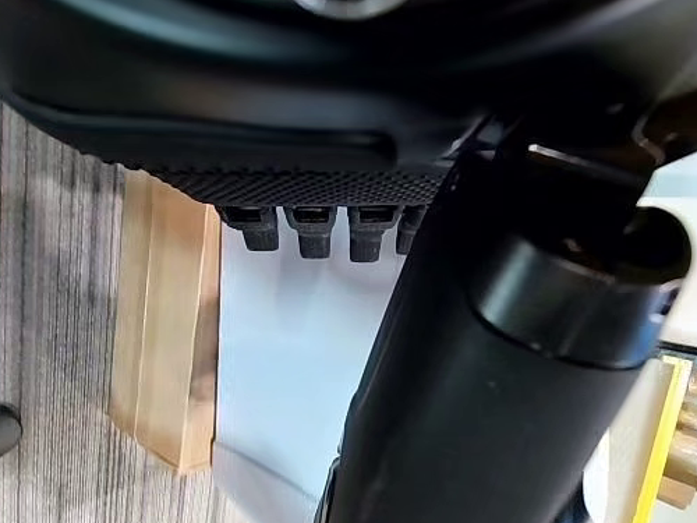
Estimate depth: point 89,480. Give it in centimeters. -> Around 54.8 cm.
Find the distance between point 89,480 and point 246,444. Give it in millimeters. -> About 300 mm apart.
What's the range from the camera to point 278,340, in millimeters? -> Depth: 377 mm.
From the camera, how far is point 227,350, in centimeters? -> The depth is 43.4 cm.
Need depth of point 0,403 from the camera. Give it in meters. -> Roughly 0.477 m from the viewpoint.
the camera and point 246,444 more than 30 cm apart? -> Yes.
